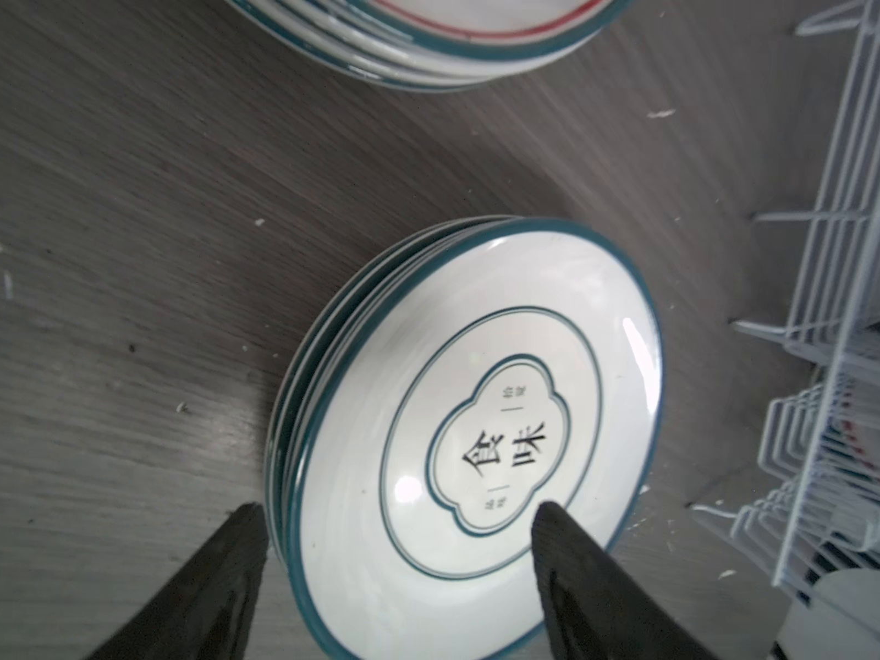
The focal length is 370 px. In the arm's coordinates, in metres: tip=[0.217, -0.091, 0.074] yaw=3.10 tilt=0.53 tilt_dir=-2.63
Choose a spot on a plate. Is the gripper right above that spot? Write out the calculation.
Plate: pixel (522, 314)
Going straight down, the gripper lands at: (358, 476)
Error right in the image ≈ 0.066 m
Error up in the image ≈ 0.042 m
Image right, in the arm's axes = (cos(yaw), sin(yaw)) = (cos(3.10), sin(3.10)) = (-0.999, 0.042)
Image up, in the arm's axes = (-sin(yaw), cos(yaw)) = (-0.042, -0.999)
Move = error right × image right + error up × image up = 0.066 × (-0.999, 0.042) + 0.042 × (-0.042, -0.999) = (-0.068, -0.039) m
New position = tip + move = (0.217, -0.091) + (-0.068, -0.039) = (0.149, -0.130) m
Length of the move = √((-0.068)² + (-0.039)²) = 0.078 m
Lined up (within 0.02 m)? 0.078 ≥ 0.02, so no
